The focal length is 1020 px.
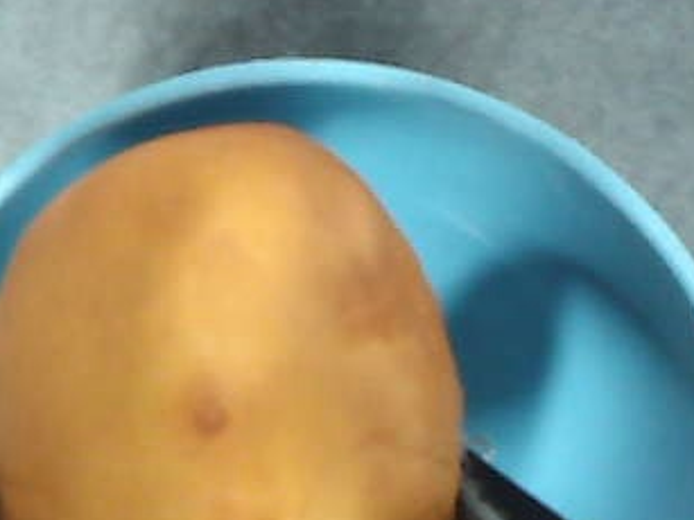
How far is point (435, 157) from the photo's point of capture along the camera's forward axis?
0.151 m

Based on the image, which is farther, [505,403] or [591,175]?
[505,403]

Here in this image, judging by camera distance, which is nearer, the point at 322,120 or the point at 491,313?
the point at 322,120

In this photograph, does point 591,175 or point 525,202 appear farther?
point 525,202

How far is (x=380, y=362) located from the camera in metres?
0.105

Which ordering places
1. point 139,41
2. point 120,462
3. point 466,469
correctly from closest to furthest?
point 120,462
point 466,469
point 139,41

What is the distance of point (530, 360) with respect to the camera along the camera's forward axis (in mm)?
183

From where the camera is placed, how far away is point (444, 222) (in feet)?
0.587

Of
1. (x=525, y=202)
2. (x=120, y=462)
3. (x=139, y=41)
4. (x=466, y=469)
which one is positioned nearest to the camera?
(x=120, y=462)

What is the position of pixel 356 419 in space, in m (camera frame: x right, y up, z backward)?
(0.001, -0.016, -0.101)

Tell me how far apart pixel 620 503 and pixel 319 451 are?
0.084m

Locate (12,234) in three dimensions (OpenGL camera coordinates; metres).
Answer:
(-0.045, 0.004, -0.133)

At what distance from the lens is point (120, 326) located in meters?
0.099

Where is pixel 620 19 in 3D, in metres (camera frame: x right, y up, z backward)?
(0.046, 0.041, -0.181)

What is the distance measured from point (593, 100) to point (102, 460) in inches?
4.67

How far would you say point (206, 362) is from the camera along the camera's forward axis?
0.316ft

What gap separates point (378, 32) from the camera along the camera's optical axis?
0.179 metres

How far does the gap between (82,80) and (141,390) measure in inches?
3.84

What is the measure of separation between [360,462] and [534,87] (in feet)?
0.330

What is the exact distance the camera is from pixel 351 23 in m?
0.179

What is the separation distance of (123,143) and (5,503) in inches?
1.86

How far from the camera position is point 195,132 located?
115 millimetres
